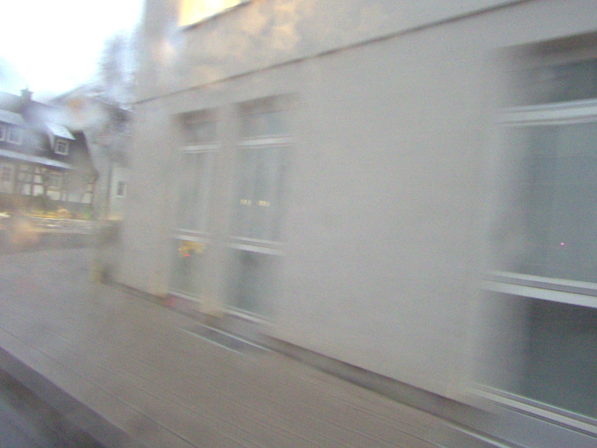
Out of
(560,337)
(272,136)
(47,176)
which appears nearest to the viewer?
(560,337)

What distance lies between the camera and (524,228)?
301cm

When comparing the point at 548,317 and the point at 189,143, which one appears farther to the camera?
the point at 189,143

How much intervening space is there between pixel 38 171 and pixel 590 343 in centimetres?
3179

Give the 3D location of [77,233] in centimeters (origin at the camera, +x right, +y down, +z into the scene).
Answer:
(-1033, 41, 1665)

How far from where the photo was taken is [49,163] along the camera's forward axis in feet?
87.0

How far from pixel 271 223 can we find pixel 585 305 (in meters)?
3.21

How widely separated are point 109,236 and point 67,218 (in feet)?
73.3

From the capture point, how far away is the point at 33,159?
25.7 m

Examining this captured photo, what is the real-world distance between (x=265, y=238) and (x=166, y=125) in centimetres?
251

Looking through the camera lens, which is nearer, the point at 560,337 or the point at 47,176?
the point at 560,337

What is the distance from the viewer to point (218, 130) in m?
4.85

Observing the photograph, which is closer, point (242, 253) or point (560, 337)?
point (560, 337)

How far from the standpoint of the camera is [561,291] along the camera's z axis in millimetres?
2785

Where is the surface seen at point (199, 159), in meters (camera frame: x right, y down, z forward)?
(-1.52, -0.94, 5.57)

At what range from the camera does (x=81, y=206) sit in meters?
28.7

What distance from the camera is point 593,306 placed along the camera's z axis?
8.76 feet

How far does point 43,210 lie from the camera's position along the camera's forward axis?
83.1 feet

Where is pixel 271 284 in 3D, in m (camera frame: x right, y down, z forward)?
(-0.31, 0.64, 4.07)

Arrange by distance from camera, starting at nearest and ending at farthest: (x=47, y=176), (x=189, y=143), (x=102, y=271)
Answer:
(x=189, y=143)
(x=102, y=271)
(x=47, y=176)

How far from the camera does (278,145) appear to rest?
4536mm

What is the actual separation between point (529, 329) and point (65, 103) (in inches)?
280

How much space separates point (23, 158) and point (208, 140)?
26.9 metres
